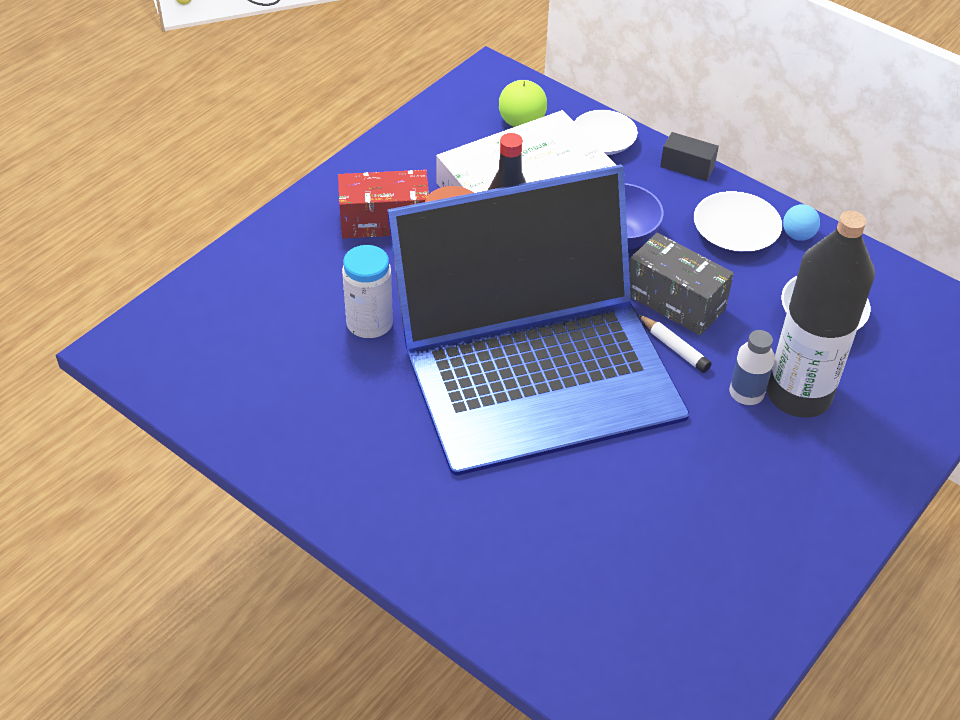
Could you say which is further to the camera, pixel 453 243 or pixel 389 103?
pixel 389 103

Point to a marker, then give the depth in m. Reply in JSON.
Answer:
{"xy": [677, 344], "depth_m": 1.817}

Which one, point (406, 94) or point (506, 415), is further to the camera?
point (406, 94)

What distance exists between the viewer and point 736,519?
164.9 centimetres

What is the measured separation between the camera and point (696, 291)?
1.80 metres

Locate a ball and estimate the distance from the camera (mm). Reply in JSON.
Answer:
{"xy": [801, 222], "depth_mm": 1945}

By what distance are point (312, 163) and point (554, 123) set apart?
1081 millimetres

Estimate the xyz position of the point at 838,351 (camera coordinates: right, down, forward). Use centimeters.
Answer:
(44.6, -1.1, 166.6)

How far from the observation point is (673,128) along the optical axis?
2397 millimetres

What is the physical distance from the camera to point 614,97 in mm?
2447

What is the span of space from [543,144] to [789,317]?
53.6cm

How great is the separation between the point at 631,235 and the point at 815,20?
46.0cm

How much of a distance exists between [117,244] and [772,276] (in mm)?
1500

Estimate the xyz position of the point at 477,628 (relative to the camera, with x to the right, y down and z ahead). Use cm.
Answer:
(-0.3, 30.9, 154.1)

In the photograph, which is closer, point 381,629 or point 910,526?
point 910,526

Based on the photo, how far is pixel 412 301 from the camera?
5.843 ft

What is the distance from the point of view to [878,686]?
218.7 cm

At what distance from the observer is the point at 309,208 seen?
2008 millimetres

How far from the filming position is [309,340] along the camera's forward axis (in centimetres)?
183.1
